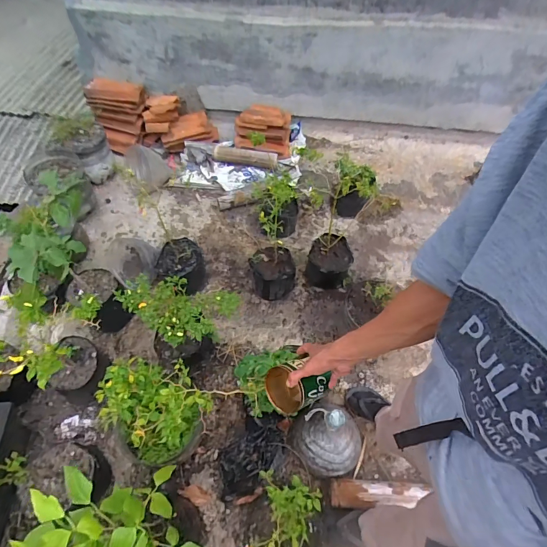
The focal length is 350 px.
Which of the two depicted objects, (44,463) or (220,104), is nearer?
(44,463)

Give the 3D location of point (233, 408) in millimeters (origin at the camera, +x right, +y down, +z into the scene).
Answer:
(-149, 500, 1287)

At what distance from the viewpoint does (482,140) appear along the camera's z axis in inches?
80.38

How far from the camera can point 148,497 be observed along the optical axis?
2.776 ft

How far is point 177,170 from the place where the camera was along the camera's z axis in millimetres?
1907

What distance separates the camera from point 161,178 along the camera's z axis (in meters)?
1.792

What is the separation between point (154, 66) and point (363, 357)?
1921mm

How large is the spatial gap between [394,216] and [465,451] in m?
1.572

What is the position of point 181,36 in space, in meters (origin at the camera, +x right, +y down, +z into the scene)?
(-0.446, -1.150, 1.685)

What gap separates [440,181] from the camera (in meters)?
1.964

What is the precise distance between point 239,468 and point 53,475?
0.551 m

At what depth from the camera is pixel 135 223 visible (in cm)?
173.6

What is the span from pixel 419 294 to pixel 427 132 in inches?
76.09

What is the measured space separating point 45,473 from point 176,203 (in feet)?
4.160

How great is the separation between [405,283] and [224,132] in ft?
4.578

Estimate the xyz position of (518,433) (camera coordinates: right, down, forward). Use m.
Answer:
(0.184, 0.121, 0.261)

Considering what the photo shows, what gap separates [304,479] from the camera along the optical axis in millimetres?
1159

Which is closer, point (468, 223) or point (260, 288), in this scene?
point (468, 223)

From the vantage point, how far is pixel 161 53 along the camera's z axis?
176.6 centimetres

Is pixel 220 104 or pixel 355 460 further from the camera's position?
pixel 220 104

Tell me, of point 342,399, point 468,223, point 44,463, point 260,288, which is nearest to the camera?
point 468,223

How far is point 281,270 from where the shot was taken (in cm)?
140.6

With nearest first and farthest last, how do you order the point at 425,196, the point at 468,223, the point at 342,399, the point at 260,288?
the point at 468,223
the point at 342,399
the point at 260,288
the point at 425,196
